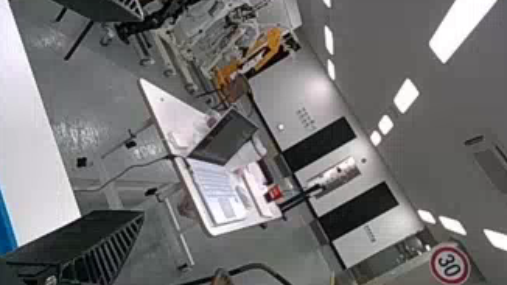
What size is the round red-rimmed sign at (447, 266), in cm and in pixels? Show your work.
Actual size ≈ 43.3 cm
Opposite edges: (436, 278), (461, 253)
Size in the image = √((461 − 436)² + (278 − 253)²) = 35 px
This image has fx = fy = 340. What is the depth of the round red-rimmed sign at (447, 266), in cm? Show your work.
Depth = focal length × actual size ÷ size in the image = 340 × 43.3 ÷ 35 = 420.6 cm
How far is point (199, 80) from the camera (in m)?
5.21
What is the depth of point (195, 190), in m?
1.06
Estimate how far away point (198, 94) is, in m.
4.70
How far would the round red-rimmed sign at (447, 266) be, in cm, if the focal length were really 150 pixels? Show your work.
Depth = focal length × actual size ÷ size in the image = 150 × 43.3 ÷ 35 = 185.6 cm
